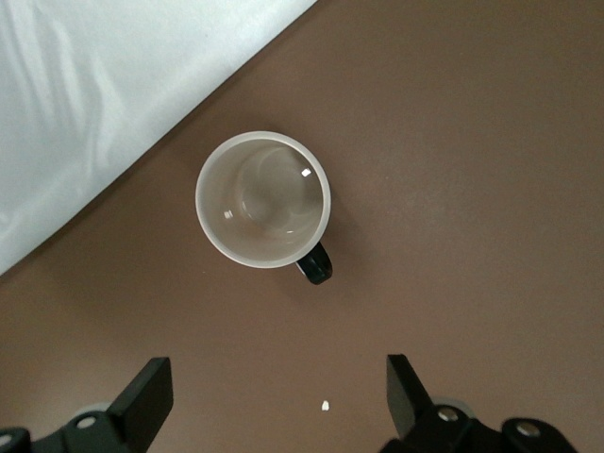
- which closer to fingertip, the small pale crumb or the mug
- the mug
